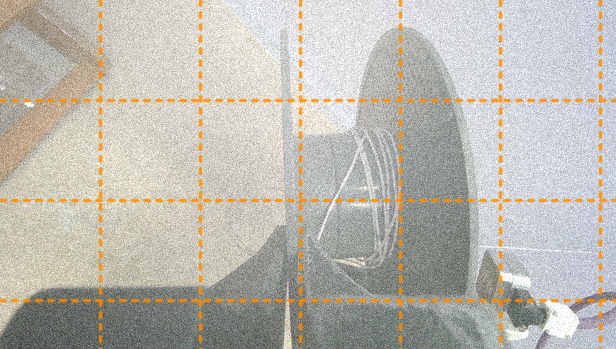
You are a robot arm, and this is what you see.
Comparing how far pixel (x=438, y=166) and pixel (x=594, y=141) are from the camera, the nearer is pixel (x=438, y=166).
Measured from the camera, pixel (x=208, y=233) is 405 mm away.
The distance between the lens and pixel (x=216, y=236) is 414 mm.
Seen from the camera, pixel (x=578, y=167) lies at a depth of 556 mm.
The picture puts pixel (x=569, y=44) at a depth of 389 mm.
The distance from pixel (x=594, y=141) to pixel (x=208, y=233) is 611 mm.
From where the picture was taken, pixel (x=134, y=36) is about 358 mm away.
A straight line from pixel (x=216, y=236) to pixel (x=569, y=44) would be 514 mm long.
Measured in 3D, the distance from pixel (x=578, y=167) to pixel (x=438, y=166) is 592 mm.
